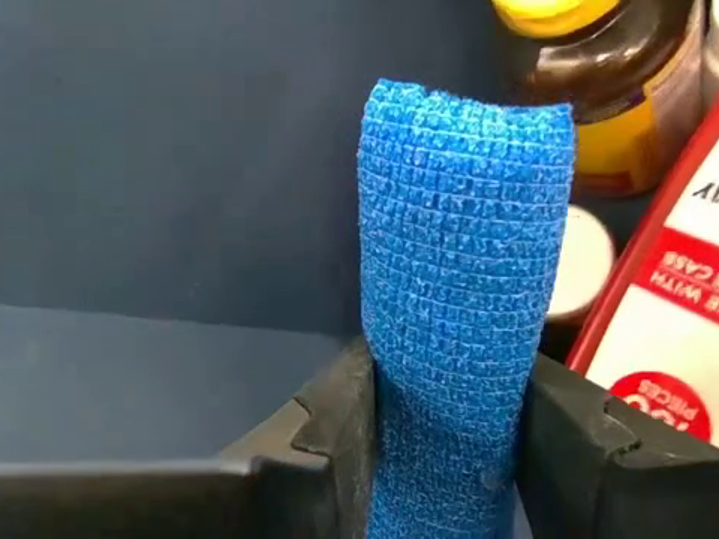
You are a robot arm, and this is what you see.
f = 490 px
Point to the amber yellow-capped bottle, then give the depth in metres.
(607,83), 0.154 meters

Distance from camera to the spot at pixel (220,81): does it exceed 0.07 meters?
yes

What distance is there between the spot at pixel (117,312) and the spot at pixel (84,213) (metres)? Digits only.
0.036

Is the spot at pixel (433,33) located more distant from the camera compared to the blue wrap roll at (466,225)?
yes

